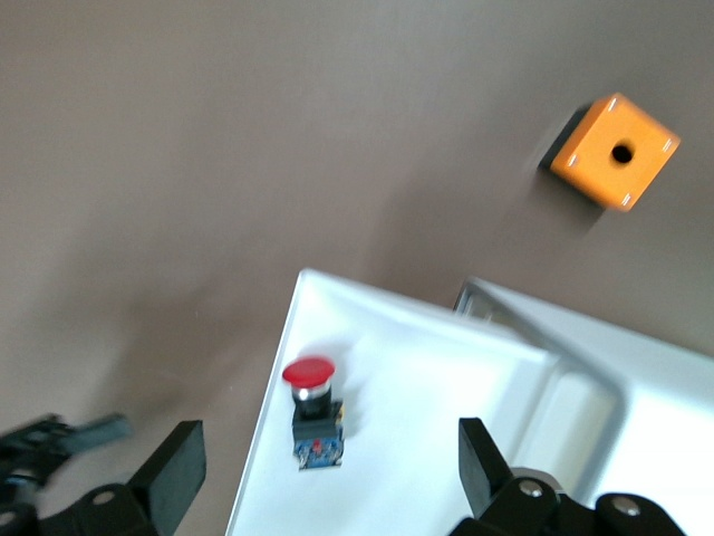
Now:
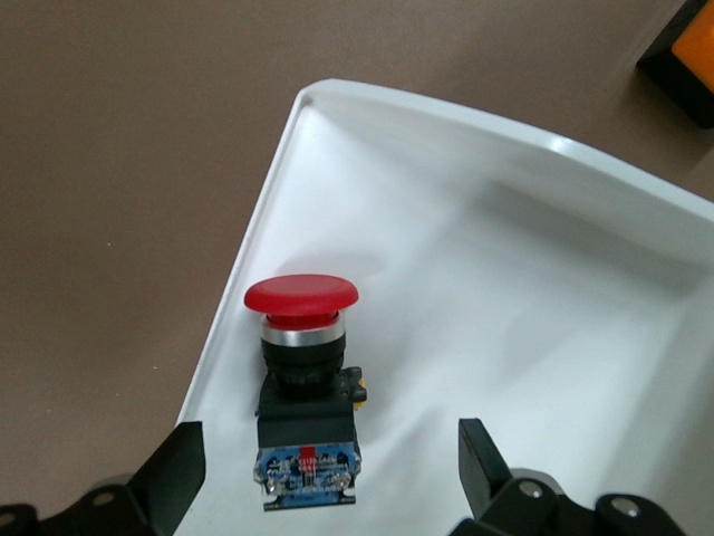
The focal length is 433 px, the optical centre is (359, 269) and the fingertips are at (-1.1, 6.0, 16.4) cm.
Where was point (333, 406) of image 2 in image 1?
[327, 421]
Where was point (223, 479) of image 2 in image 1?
[279, 456]
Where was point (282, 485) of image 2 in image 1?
[306, 457]
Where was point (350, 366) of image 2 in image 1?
[336, 400]
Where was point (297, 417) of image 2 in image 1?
[312, 428]
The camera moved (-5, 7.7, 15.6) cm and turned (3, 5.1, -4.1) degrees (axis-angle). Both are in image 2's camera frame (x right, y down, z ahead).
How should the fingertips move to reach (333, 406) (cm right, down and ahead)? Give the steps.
Match in image 1: (327, 421)
Lens distortion: small
With the camera's turn undone = (327, 421) rotated by (-3, -5.1, 4.1) degrees = (275, 445)
Disparity in x = 275 − 333 = -58 px
Pixels from centre = 275 − 359 = -84 px
Depth = (focal length × move right − pixels from centre × move ahead) / disparity = (433 × (-5) − (-84) × 15.6) / (-58) = (-2165 − (-1310.4)) / (-58) = -854.6 / (-58) = 14.7 cm
Right of the camera = (x − centre x) × depth / focal length = (333 − 359) × 14.7 / 433 = -0.9 cm
Down from the camera = (y − centre y) × depth / focal length = (406 − 269) × 14.7 / 433 = 4.7 cm
Offset = (right, down, depth) − fingertips = (-0.9, 4.7, 14.7) − (-1.1, 6.0, 16.4) = (0.2, -1.3, -1.7) cm
Is that point where the fingertips would close? maybe
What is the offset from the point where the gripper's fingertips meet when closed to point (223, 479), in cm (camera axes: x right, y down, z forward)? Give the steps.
Match in image 1: (279, 456)
Lens distortion: small
With the camera's turn undone = (279, 456) rotated by (-3, -5.1, 4.1) degrees = (221, 480)
Disparity in x = 221 − 223 = -2 px, too small to triangulate
Depth ≈ 17.9 cm
Right of the camera = (x − centre x) × depth / focal length = (223 − 359) × 17.9 / 433 = -5.6 cm
Down from the camera = (y − centre y) × depth / focal length = (479 − 269) × 17.9 / 433 = 8.7 cm
Offset = (right, down, depth) − fingertips = (-5.6, 8.7, 17.9) − (-1.1, 6.0, 16.4) = (-4.5, 2.7, 1.5) cm
Is that point where the fingertips would close? no
